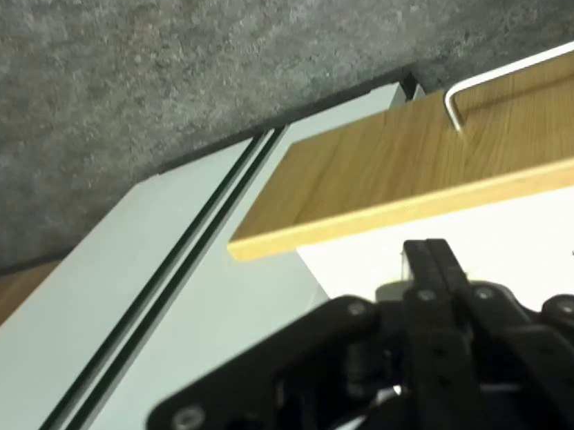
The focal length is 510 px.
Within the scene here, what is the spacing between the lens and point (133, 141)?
5.031 feet

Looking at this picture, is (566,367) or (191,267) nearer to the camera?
(566,367)

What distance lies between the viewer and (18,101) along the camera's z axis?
1.60 meters

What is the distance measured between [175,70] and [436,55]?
65.8 cm

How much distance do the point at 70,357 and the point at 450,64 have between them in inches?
36.43

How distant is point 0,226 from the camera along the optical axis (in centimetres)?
206.7

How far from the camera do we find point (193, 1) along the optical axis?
118.5 cm

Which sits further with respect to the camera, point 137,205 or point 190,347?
point 137,205

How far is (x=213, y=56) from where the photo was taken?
1250 mm

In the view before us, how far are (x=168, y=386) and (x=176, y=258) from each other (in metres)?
0.37

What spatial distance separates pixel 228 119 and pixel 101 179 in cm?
57.1

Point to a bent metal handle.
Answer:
(537, 60)

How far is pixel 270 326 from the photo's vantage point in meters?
0.60

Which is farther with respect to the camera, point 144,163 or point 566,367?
point 144,163

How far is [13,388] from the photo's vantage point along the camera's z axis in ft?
3.04

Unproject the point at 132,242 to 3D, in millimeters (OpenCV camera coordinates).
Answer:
(-355, 63, 1206)

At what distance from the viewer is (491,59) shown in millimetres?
1019

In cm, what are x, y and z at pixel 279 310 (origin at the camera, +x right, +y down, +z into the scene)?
(-0.8, 11.5, 61.4)
